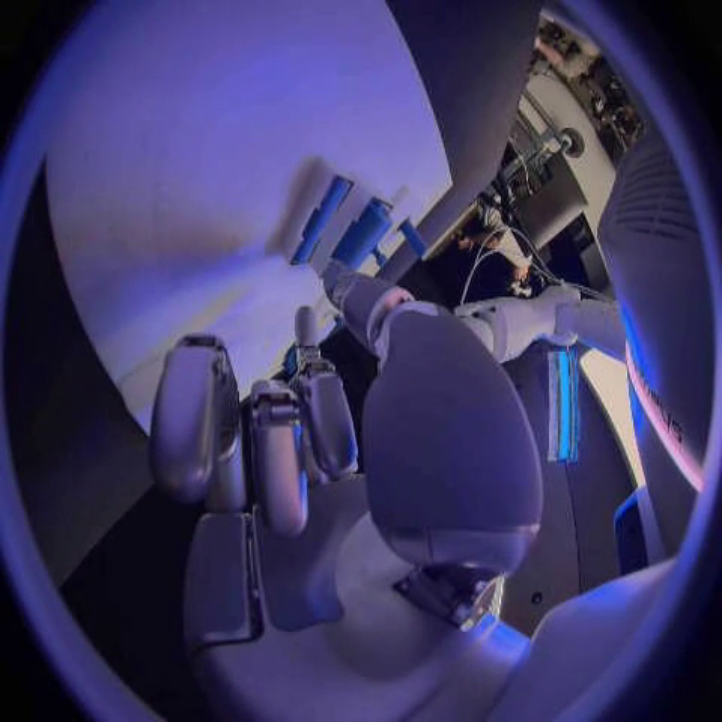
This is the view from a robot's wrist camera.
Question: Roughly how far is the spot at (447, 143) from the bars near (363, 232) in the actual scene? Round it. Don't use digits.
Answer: fourteen centimetres

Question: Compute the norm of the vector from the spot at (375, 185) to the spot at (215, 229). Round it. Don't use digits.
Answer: twelve centimetres

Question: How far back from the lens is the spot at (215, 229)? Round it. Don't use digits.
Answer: seven centimetres

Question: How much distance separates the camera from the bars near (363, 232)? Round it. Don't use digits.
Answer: thirteen centimetres

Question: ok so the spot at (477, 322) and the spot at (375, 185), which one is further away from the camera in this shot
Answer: the spot at (477, 322)

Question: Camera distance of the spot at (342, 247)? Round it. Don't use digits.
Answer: fourteen centimetres

